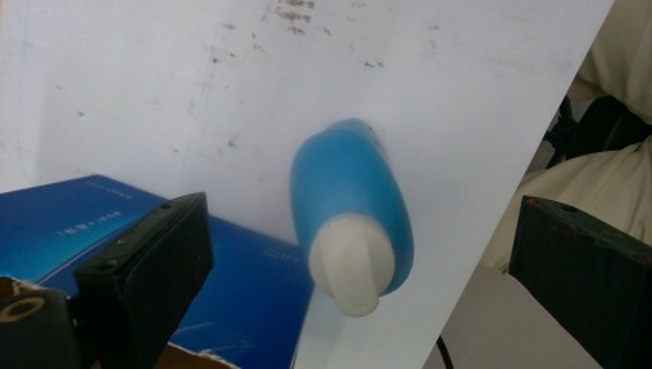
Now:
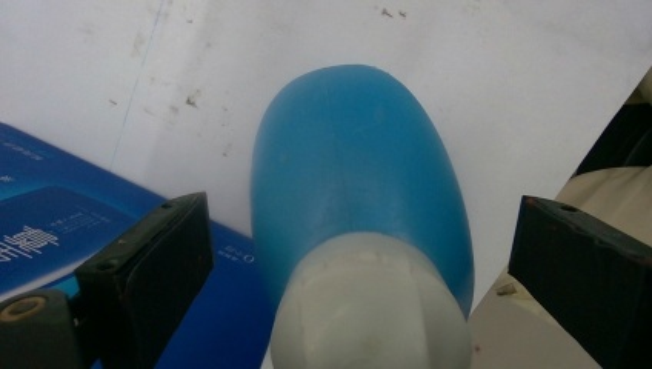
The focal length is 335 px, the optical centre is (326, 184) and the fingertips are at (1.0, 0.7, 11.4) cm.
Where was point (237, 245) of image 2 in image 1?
[276, 247]
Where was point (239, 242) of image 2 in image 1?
[278, 245]
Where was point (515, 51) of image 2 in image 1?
[468, 80]
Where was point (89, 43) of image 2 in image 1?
[157, 111]
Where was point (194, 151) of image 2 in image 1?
[237, 180]
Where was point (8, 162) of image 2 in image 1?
[113, 201]
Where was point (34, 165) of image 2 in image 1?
[128, 202]
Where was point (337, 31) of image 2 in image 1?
[334, 82]
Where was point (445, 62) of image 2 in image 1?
[417, 94]
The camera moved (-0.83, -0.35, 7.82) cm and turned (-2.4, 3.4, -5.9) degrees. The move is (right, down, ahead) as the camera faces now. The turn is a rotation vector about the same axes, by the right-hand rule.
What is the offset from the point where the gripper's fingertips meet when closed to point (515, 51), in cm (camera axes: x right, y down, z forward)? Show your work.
Match in image 1: (468, 80)
Lens distortion: small
Without the rotation = (468, 80) rotated by (2.4, -3.4, 5.9) degrees = (457, 81)
Disparity in x = 457 - 515 = -58 px
Pixels from centre = 457 - 326 = 131 px
Depth = (focal length * move right - pixels from centre * move ahead) / disparity = (335 * (-0.83) - 131 * 7.82) / (-58) = (-278.05 - 1024.42) / (-58) = -1302.47 / (-58) = 22.5 cm
Right of the camera ≈ 12.9 cm
Down from the camera ≈ -9.0 cm
From the fingertips = (right, down, depth) - fingertips = (12.9, -9.0, 22.5) - (1.0, 0.7, 11.4) = (11.9, -9.7, 11.1) cm
Between the fingers? no
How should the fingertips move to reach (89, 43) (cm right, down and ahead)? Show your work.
Match in image 1: (157, 111)
Lens distortion: small
Without the rotation = (157, 111) rotated by (2.4, -3.4, 5.9) degrees = (139, 75)
Disparity in x = 139 - 89 = 50 px
Pixels from centre = 139 - 326 = -187 px
Depth = (focal length * move right - pixels from centre * move ahead) / disparity = (335 * (-0.83) - (-187) * 7.82) / 50 = (-278.05 - (-1462.34)) / 50 = 1184.29 / 50 = 23.7 cm
Right of the camera ≈ -17.0 cm
Down from the camera ≈ -10.1 cm
From the fingertips = (right, down, depth) - fingertips = (-17.0, -10.1, 23.7) - (1.0, 0.7, 11.4) = (-18.0, -10.8, 12.3) cm
Between the fingers? no
